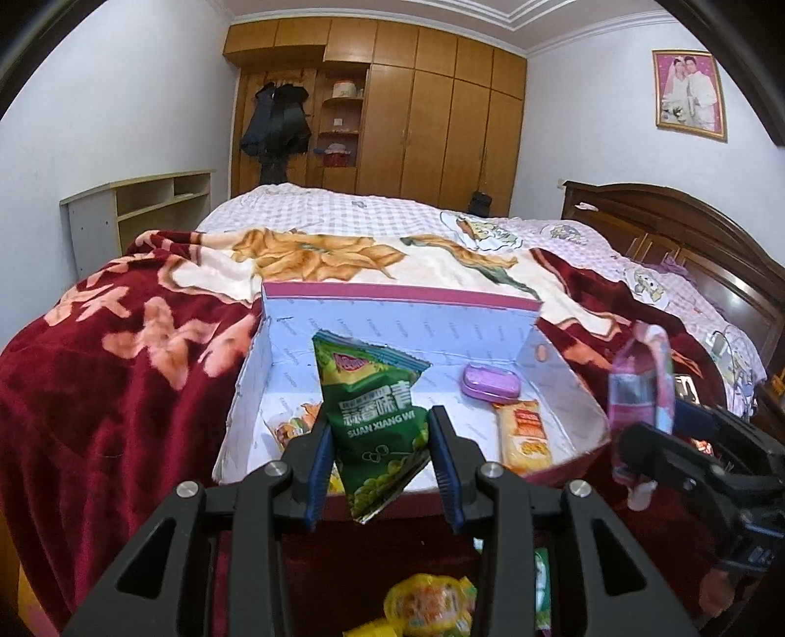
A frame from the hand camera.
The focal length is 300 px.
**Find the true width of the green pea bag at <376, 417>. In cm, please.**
About 4 centimeters.

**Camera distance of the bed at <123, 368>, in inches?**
I'd say 9 inches.

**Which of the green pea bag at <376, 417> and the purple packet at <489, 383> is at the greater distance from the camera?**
That's the purple packet.

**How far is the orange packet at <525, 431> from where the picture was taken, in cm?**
It's about 21 centimeters away.

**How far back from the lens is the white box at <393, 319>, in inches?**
It's about 11 inches away.

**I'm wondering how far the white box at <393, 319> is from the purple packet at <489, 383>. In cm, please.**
Straight line: 11 centimeters.

